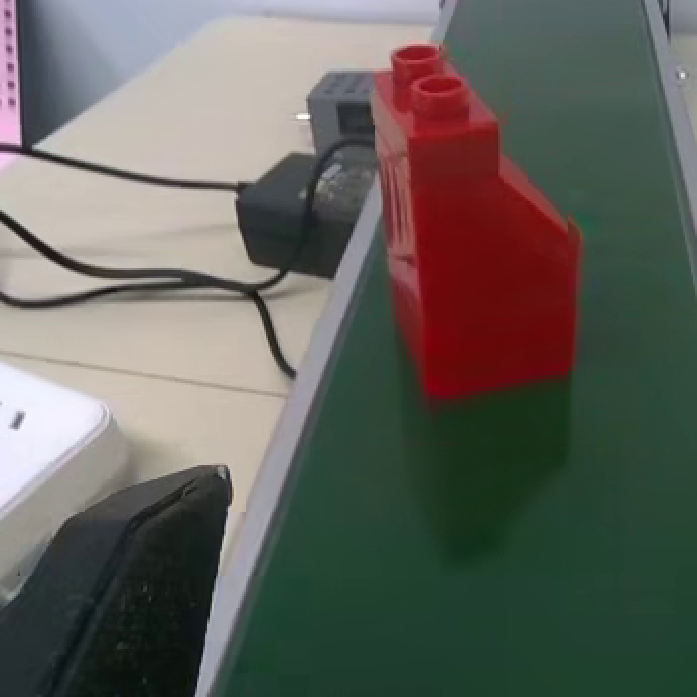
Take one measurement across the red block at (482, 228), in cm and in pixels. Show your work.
True size ≈ 6.0 cm
Endpoints: (468, 85), (499, 390)
Apparent size = √((499 − 468)² + (390 − 85)²) = 307 px
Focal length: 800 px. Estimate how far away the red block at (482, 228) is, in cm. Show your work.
Depth = focal length × true size ÷ apparent size = 800 × 6.0 ÷ 307 = 15.6 cm
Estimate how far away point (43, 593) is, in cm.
6.7
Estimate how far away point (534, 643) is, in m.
0.123
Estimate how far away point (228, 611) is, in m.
0.132
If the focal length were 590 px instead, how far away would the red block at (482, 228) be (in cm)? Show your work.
Depth = focal length × true size ÷ apparent size = 590 × 6.0 ÷ 307 = 11.5 cm
